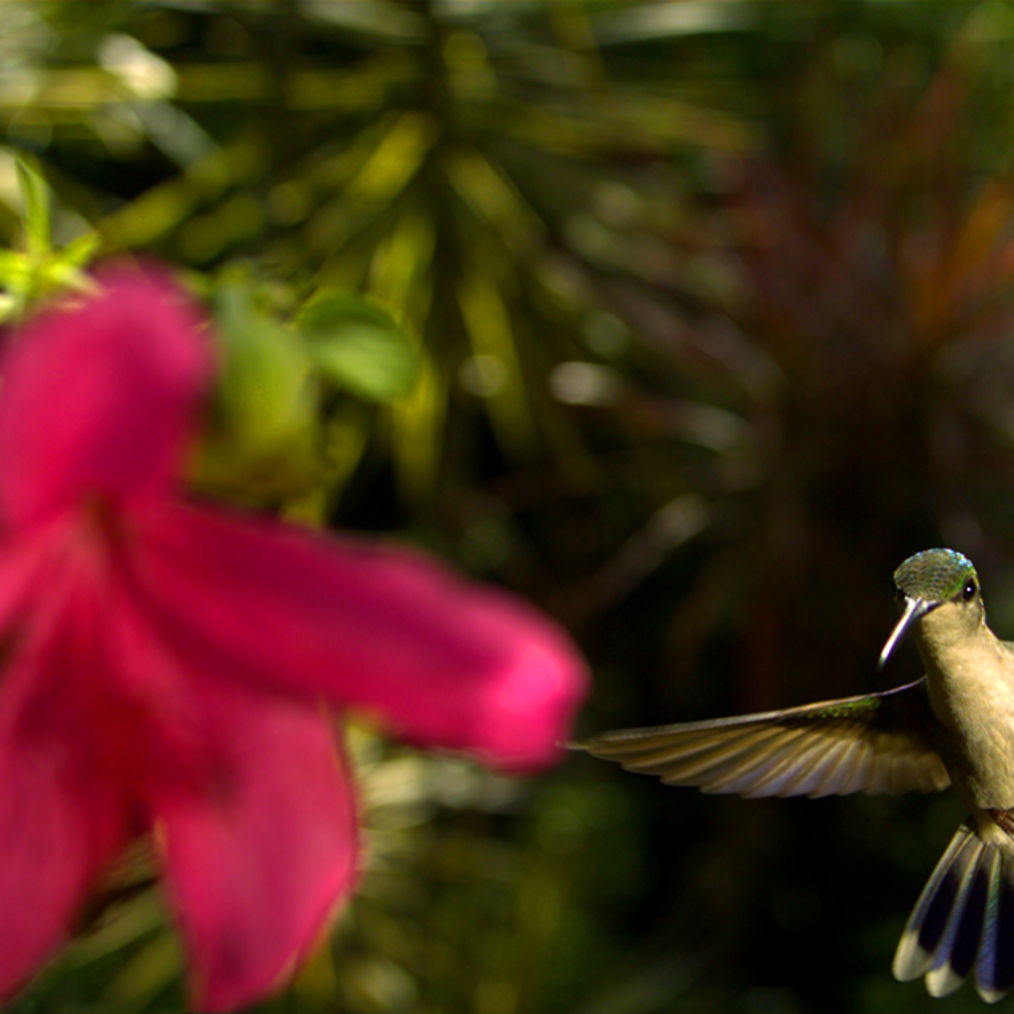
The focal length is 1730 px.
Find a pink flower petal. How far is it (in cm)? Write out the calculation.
Location: (364, 630)
Edge pixels: (141, 550), (575, 707)
Span in pixels = √((575 - 141)² + (707 - 550)²) = 462 px
Physical span ≈ 3.5 cm
Distance = focal length · physical span / span in pixels = 1730 · 3.5 / 462 = 13.1 cm
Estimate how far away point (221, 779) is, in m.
0.138
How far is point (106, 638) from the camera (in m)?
0.145
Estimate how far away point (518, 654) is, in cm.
13.0
